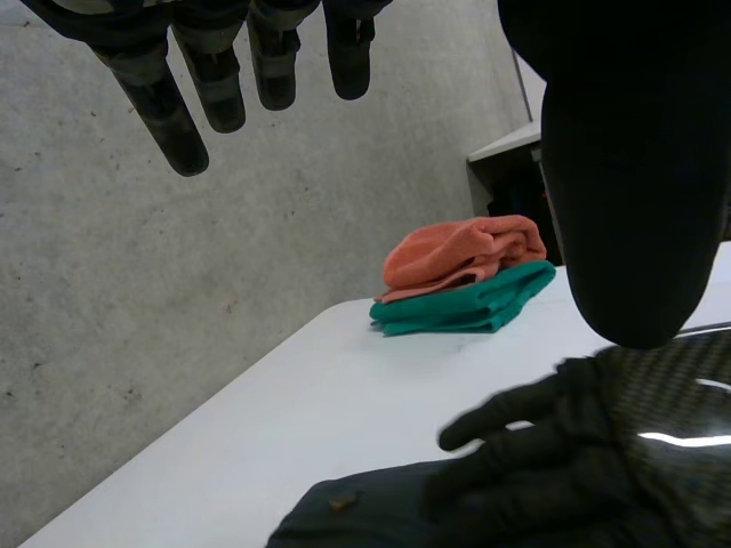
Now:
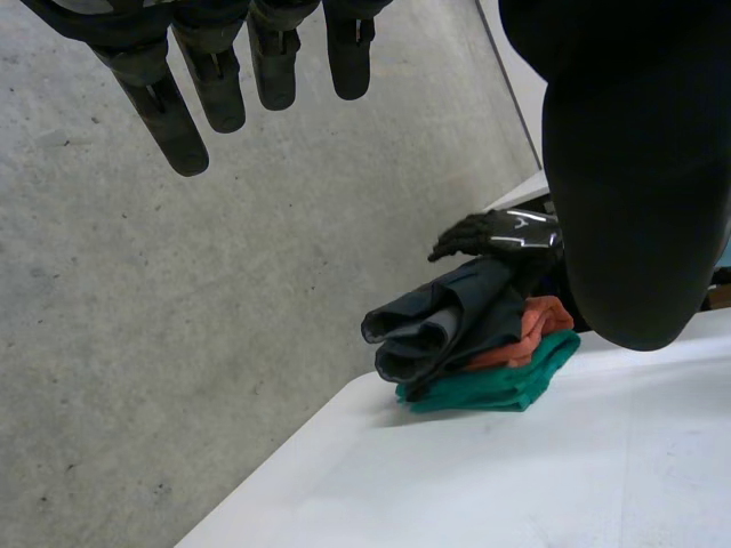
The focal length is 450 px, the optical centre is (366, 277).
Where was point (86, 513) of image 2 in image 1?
[53, 410]
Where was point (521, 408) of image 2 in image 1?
[492, 329]
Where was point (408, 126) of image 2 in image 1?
[400, 57]
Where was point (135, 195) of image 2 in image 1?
[105, 93]
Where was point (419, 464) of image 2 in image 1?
[389, 377]
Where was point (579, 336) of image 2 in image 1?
[555, 269]
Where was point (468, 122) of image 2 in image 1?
[463, 62]
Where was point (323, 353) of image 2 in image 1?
[300, 279]
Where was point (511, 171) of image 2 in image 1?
[501, 119]
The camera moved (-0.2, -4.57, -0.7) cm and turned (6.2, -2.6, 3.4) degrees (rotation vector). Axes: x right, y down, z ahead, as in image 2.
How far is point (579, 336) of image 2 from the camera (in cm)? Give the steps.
Same point in image 1: (555, 269)
Lens distortion: small
Without the rotation = (555, 269) rotated by (-6.2, 2.6, -3.4) degrees = (581, 306)
Shift in y = 306 - 336 = -30 px
Pixels from centre = 306 - 277 = 29 px
Depth = (focal length * move down - pixels from centre * move ahead) / shift = (450 * (-4.57) - 29 * (-0.7)) / (-30) = (-2056.5 - (-20.3)) / (-30) = -2036.2 / (-30) = 67.9 cm
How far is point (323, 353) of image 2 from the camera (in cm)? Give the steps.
Same point in image 1: (300, 279)
Lens distortion: small
Without the rotation = (300, 279) rotated by (-6.2, 2.6, -3.4) degrees = (322, 331)
Shift in y = 331 - 353 = -22 px
Pixels from centre = 331 - 277 = 54 px
Depth = (focal length * move down - pixels from centre * move ahead) / shift = (450 * (-4.57) - 54 * (-0.7)) / (-22) = (-2056.5 - (-37.8)) / (-22) = -2018.7 / (-22) = 91.8 cm
